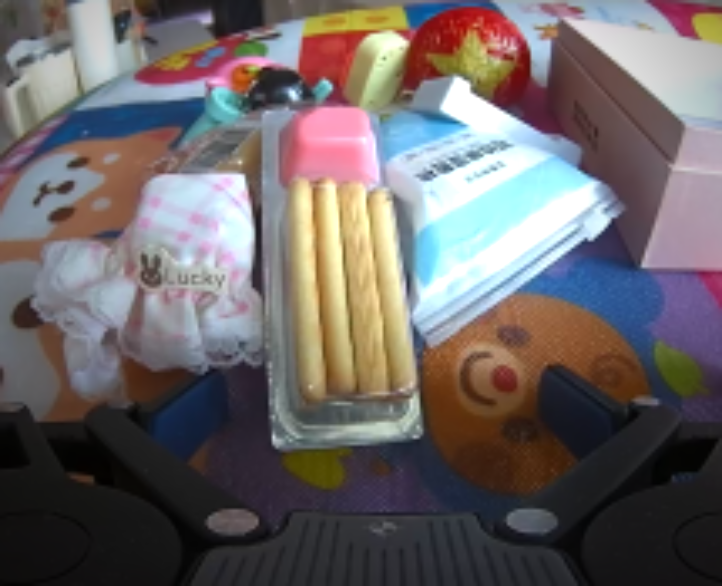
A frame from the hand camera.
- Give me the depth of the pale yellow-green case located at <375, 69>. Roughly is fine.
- 294 millimetres or so.
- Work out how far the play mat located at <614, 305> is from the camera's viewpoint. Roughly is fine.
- It's about 181 millimetres away.
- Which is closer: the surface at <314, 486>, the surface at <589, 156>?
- The surface at <314, 486>, I think.
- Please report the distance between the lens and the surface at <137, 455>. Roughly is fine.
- Close to 77 millimetres.
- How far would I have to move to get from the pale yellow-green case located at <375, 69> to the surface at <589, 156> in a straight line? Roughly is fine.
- That's roughly 140 millimetres.
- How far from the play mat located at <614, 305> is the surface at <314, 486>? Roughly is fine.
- My estimate is 131 millimetres.
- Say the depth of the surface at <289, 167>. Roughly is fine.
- It's about 157 millimetres away.
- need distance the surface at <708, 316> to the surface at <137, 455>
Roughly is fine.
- 204 millimetres or so.
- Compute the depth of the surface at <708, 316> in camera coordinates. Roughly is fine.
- 173 millimetres.
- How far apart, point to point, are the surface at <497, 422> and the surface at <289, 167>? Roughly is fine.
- It comes to 103 millimetres.
